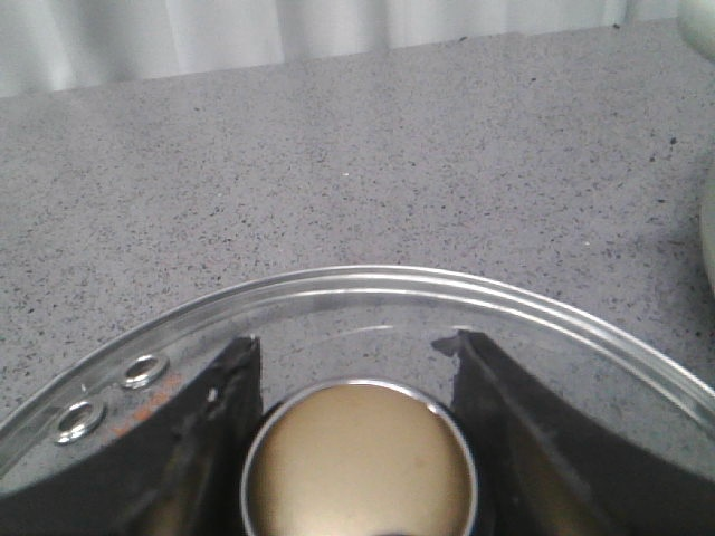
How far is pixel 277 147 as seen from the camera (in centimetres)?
36.4

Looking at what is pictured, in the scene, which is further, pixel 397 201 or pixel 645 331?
pixel 397 201

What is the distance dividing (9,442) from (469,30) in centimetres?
44.1

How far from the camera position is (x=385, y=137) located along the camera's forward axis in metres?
0.358

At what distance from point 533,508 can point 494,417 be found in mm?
15

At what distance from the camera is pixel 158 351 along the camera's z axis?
0.748 ft

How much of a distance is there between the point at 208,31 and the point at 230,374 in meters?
0.445

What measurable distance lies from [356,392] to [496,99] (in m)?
0.325

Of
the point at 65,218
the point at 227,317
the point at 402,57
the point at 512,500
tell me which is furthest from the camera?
the point at 402,57

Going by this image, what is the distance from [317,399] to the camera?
0.099 metres

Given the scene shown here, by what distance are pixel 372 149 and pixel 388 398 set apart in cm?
26.4

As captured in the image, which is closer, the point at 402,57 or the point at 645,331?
the point at 645,331

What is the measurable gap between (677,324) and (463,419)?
5.69 inches

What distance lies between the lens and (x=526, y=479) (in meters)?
0.078

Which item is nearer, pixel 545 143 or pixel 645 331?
pixel 645 331

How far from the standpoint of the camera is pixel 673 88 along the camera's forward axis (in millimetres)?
364

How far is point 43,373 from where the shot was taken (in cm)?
22.5

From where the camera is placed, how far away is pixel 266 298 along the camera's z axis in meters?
0.247

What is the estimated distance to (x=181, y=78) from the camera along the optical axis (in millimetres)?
489

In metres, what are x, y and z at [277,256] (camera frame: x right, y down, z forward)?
(-0.040, 0.005, 0.270)

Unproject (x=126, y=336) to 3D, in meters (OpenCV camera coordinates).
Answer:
(-0.099, 0.039, 0.237)

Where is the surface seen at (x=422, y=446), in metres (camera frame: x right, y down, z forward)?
(0.011, 0.033, 0.091)

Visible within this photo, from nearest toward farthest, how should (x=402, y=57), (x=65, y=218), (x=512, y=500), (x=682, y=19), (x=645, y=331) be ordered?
(x=512, y=500), (x=682, y=19), (x=645, y=331), (x=65, y=218), (x=402, y=57)
